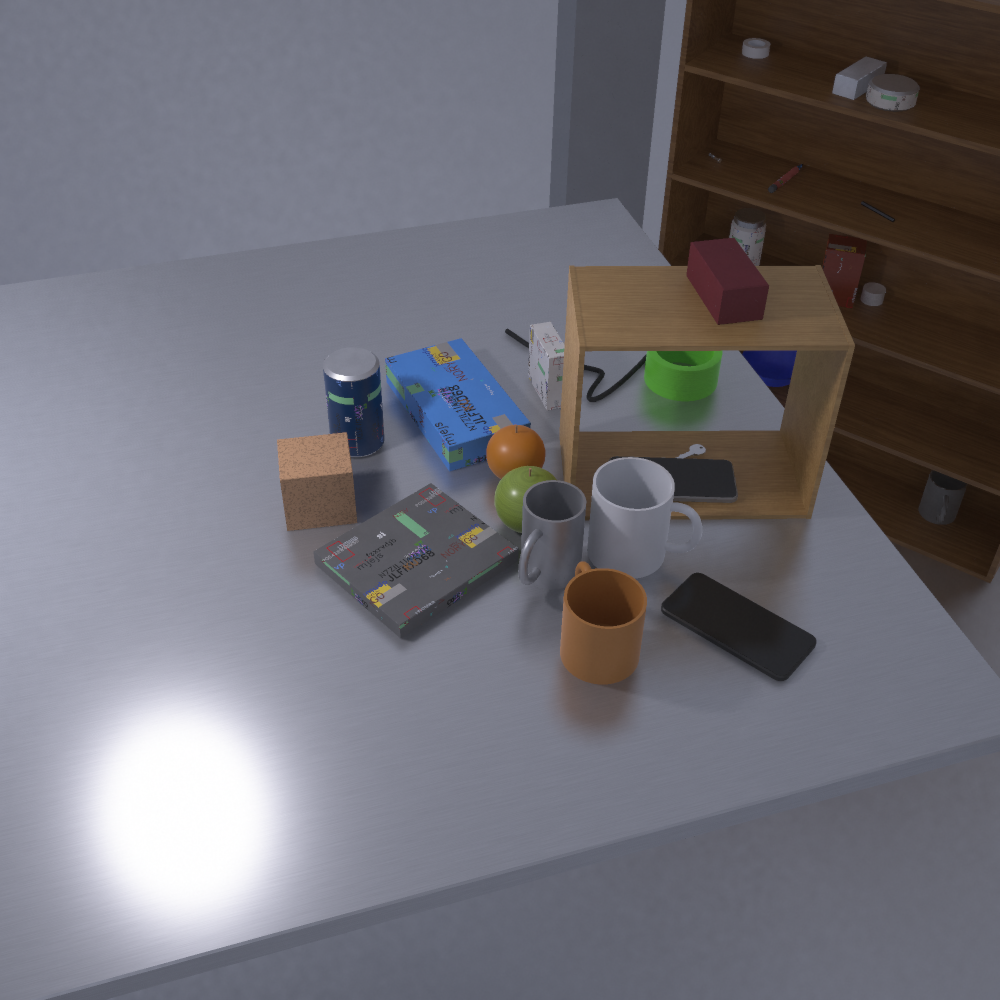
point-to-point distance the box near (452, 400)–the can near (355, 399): 14 cm
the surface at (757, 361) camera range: 260 cm
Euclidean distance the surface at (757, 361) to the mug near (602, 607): 150 cm
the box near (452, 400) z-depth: 148 cm
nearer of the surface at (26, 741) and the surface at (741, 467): the surface at (26, 741)
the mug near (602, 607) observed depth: 124 cm
